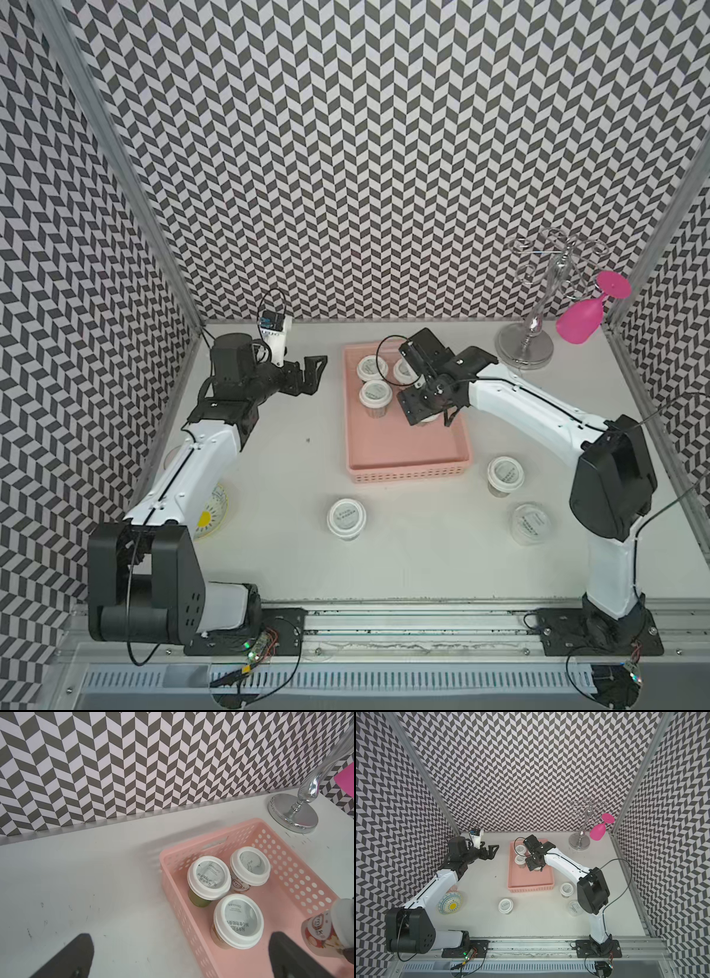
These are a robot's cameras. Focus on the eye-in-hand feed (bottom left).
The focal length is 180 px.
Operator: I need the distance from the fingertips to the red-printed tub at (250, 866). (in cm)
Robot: ~29 cm
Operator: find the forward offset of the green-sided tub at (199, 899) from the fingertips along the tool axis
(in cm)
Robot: ~18 cm
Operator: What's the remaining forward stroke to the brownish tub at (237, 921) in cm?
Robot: ~12 cm
